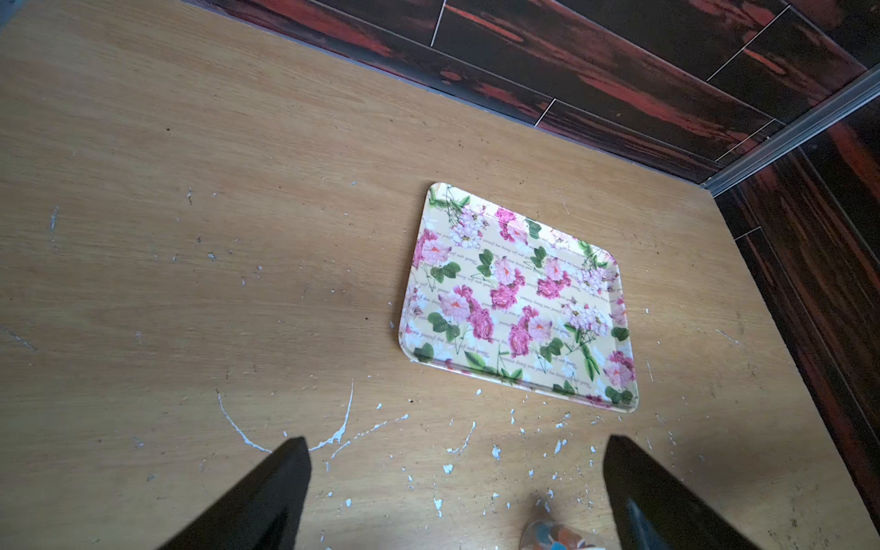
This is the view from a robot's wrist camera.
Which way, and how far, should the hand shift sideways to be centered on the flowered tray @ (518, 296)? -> 81 mm to the right.
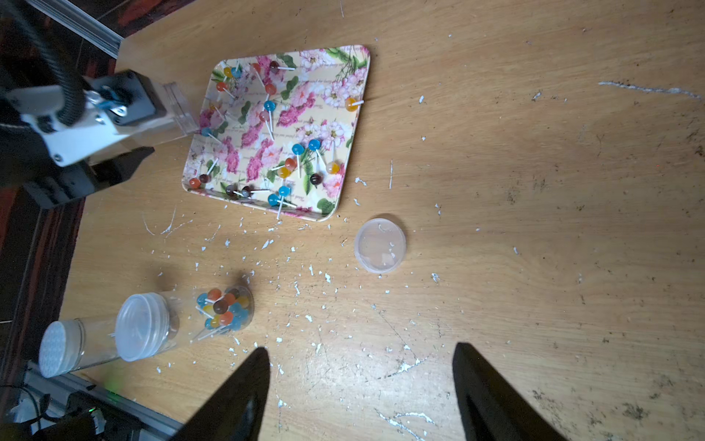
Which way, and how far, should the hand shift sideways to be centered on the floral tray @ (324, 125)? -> 46 mm to the left.
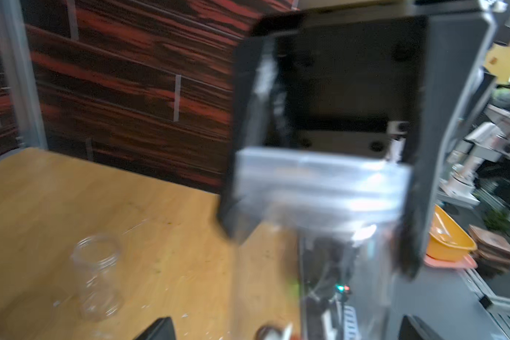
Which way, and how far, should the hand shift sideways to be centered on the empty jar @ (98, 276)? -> 246 mm to the left.
